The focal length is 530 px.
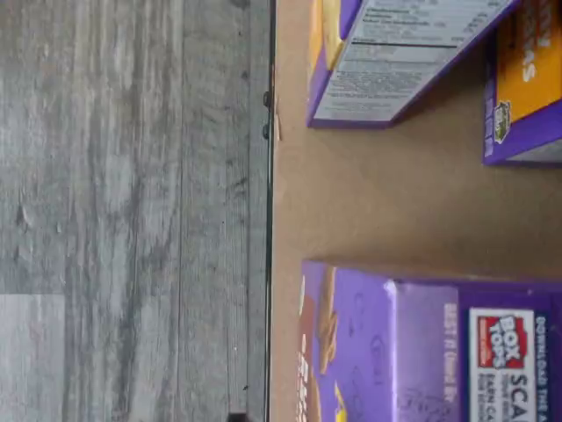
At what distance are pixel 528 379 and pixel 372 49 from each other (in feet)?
0.405

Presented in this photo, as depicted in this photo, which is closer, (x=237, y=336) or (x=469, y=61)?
(x=469, y=61)

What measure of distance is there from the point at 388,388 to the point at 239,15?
330 mm

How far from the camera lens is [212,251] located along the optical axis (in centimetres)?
36.8

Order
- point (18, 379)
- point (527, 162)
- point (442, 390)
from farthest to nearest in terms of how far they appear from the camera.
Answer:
point (18, 379)
point (527, 162)
point (442, 390)

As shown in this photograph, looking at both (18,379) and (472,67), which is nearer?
(472,67)

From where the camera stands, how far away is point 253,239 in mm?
370

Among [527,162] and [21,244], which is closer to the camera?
[527,162]

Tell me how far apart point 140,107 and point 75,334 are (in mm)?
161

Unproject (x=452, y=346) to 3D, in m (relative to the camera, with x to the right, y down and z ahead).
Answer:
(0.031, 0.024, 0.101)

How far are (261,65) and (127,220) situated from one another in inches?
5.64

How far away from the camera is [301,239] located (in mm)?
303

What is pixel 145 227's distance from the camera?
0.366 meters

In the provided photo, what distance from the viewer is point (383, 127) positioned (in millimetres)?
301

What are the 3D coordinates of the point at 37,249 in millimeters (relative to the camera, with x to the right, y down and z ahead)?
(-170, 19, 360)

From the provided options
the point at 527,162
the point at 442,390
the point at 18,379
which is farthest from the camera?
the point at 18,379

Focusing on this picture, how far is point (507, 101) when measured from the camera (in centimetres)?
27.8

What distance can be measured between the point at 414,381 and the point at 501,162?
8.82 inches

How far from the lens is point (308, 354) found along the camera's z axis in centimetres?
22.7

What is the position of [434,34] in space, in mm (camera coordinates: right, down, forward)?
(47, -60, 171)

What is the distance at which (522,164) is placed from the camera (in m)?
0.299

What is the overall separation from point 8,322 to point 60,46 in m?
0.191

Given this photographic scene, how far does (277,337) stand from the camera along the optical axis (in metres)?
0.300
